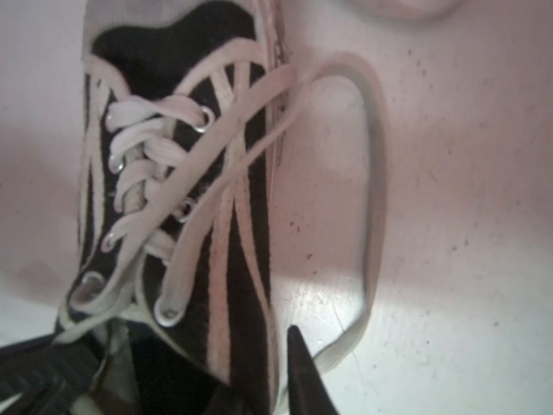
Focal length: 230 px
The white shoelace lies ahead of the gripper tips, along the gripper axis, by 0.6 cm.
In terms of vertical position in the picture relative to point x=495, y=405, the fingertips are further up.
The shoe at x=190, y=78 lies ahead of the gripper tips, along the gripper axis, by 3.2 cm.
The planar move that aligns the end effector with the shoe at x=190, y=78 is 3.1 cm left and 8.9 cm up.
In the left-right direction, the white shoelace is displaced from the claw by 4.7 cm left.
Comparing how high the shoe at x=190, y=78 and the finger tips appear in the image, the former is higher.
